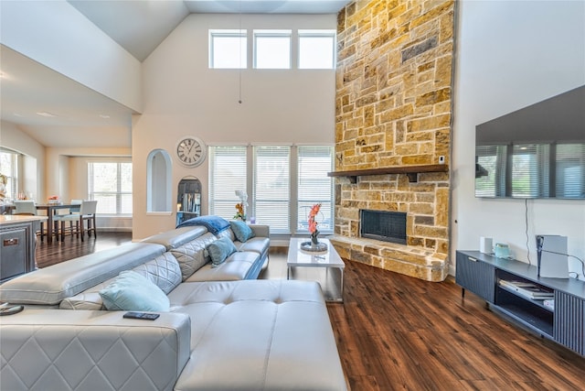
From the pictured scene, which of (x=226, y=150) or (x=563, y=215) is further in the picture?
(x=226, y=150)

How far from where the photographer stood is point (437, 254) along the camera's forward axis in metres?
3.56

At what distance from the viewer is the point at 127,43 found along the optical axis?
4648 mm

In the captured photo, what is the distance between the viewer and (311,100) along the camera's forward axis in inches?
205

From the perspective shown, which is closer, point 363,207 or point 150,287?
point 150,287

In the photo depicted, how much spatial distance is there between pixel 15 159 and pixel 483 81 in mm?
10139

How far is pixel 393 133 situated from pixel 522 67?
5.59 ft

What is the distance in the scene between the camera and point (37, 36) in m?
3.09

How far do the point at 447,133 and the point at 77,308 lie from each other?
4.25 meters

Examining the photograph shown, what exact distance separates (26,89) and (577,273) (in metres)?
7.33

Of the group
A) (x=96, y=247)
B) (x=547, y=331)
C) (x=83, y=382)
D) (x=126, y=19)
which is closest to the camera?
(x=83, y=382)

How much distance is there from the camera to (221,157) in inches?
212

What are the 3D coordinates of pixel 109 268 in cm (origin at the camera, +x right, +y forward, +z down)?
(-115, 156, 46)

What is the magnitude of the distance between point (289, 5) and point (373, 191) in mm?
4053

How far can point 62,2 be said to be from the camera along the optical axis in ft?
11.2

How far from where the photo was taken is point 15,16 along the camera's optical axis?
282cm

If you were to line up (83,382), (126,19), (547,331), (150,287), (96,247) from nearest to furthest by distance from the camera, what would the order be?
1. (83,382)
2. (150,287)
3. (547,331)
4. (126,19)
5. (96,247)

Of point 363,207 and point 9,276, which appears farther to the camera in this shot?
point 363,207

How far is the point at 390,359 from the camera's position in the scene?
1.81m

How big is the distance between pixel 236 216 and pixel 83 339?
366 cm

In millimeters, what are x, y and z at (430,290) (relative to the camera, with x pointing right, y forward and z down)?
(1717, 3086, 1179)

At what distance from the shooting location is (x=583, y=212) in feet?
6.68

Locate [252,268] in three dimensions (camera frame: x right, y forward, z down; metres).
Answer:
(-0.45, 2.79, 0.82)
